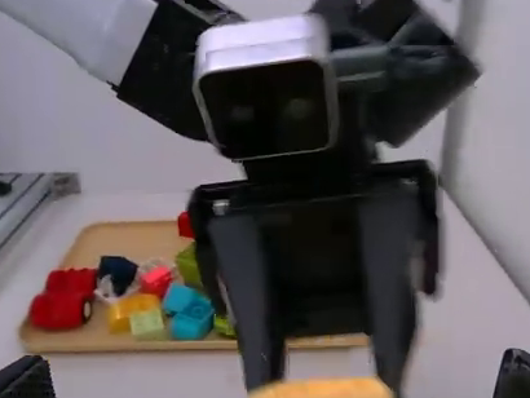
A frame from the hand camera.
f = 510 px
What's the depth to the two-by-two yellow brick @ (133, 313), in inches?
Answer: Its depth is about 21.7 in.
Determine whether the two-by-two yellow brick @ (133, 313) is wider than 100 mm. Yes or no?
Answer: No.
